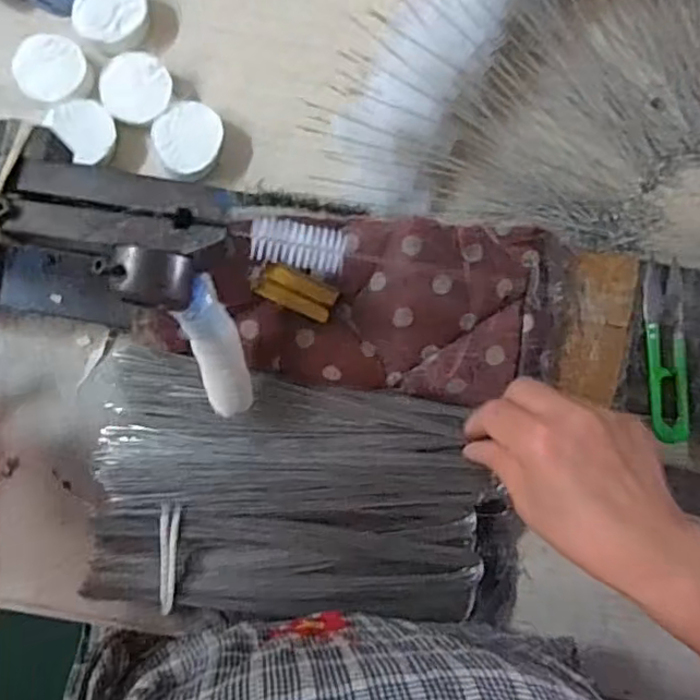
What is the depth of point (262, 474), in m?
0.397
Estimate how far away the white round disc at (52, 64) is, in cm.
44.5
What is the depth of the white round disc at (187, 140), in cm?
44.7
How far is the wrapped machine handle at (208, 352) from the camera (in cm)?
35.4
